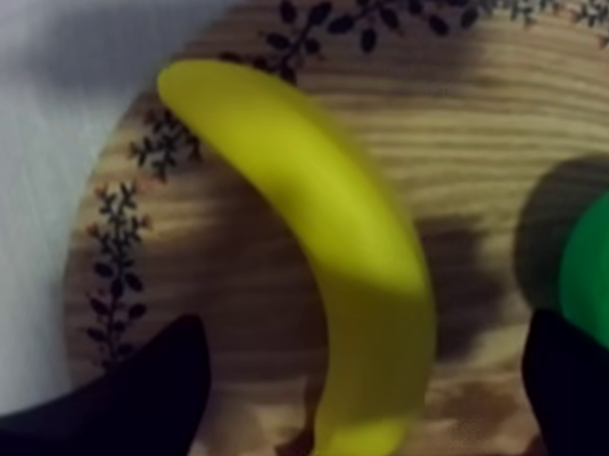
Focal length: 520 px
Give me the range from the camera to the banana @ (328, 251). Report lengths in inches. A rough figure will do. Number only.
6
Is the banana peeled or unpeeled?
Unpeeled.
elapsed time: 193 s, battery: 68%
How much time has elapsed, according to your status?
My status says 193 s have elapsed.
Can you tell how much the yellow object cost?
No, I can't tell its price from the photo.
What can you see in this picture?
A yellow banana lies on a round wood-grain surface with a dark leafy pattern near its rim, with part of a green object at the right and dark gripper fingers at the bottom.
